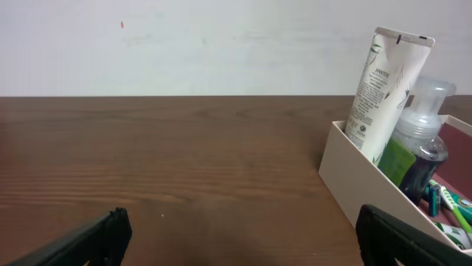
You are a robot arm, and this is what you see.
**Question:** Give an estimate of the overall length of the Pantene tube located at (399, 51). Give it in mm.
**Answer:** Roughly 127 millimetres at its longest.

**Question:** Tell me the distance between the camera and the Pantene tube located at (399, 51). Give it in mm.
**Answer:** It's 237 millimetres away.

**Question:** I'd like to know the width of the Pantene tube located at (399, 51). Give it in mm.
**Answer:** Close to 53 millimetres.

